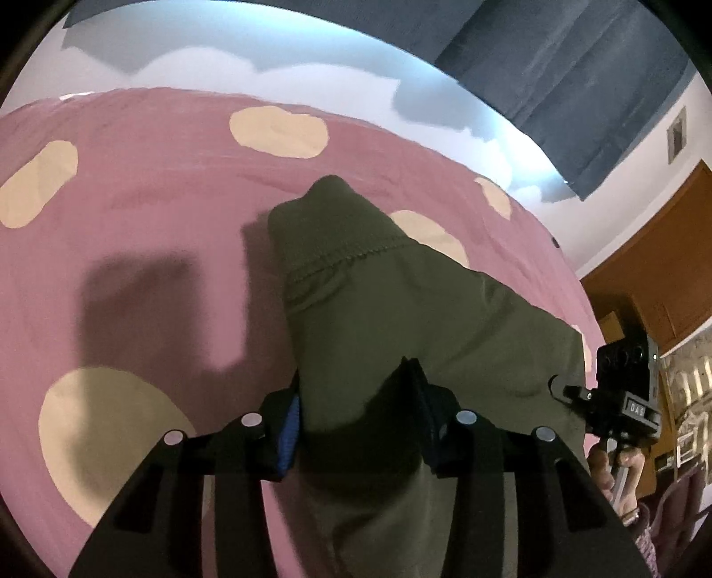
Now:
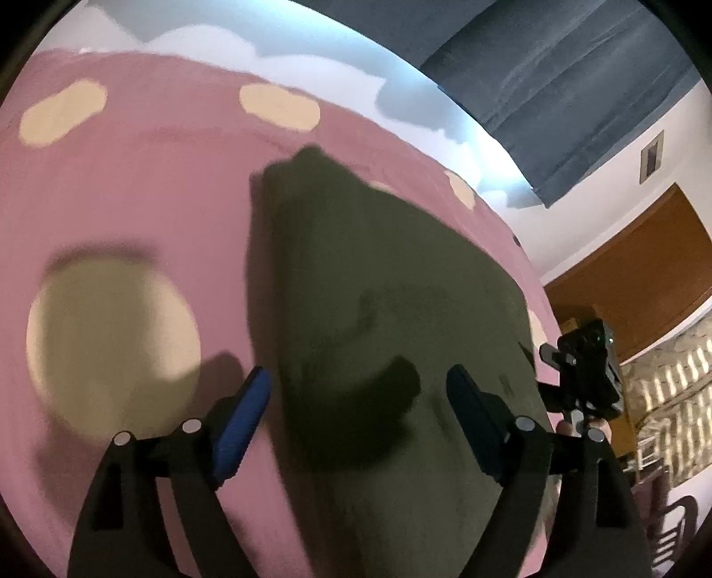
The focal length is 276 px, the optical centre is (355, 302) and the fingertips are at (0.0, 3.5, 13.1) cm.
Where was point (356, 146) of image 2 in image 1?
[372, 166]
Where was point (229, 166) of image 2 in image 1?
[224, 217]
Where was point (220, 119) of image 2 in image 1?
[209, 160]
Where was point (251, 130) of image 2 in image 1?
[246, 168]
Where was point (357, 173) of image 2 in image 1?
[376, 203]
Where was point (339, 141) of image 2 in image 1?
[352, 163]
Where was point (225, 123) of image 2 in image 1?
[215, 164]
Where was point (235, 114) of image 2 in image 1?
[226, 150]
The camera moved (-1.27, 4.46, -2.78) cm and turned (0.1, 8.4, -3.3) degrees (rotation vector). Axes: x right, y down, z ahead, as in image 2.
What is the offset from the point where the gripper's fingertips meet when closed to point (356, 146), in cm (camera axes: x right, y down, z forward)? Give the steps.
Same point in image 1: (372, 166)
Lens distortion: too large to triangulate
Estimated depth ~ 28.5 cm
Right of the camera ~ 0.1 cm
Down from the camera ~ -18.3 cm
Offset = (right, down, depth) - fingertips = (0.1, -18.3, 28.5) - (0.0, 3.5, 13.1) = (0.1, -21.8, 15.4) cm
Would closing now pinch that exact spot? no
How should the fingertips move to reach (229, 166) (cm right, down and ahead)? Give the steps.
Same point in image 1: (224, 217)
Lens distortion: too large to triangulate
Estimated depth ~ 16.1 cm
Right of the camera ~ -8.9 cm
Down from the camera ~ -9.6 cm
Offset = (right, down, depth) - fingertips = (-8.9, -9.6, 16.1) - (0.0, 3.5, 13.1) = (-8.9, -13.1, 3.0) cm
Would closing now pinch that exact spot? no
